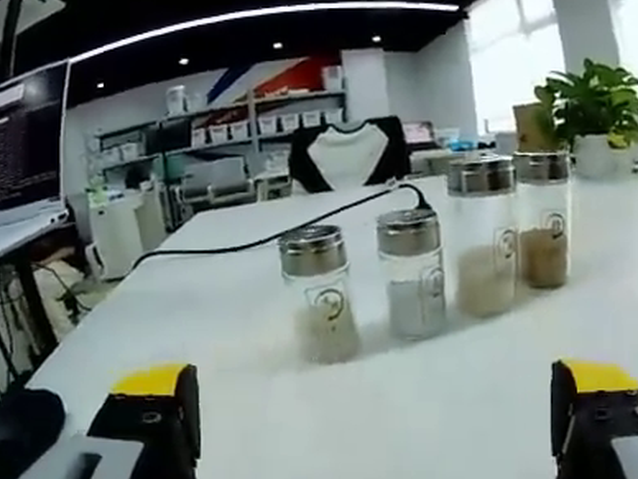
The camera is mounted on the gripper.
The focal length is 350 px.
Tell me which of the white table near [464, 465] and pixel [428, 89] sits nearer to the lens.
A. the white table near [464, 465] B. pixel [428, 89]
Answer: A. the white table near [464, 465]
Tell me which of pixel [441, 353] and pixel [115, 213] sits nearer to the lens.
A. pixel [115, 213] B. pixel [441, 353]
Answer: B. pixel [441, 353]
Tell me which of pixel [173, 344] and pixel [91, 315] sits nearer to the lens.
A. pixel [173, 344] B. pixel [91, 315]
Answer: A. pixel [173, 344]
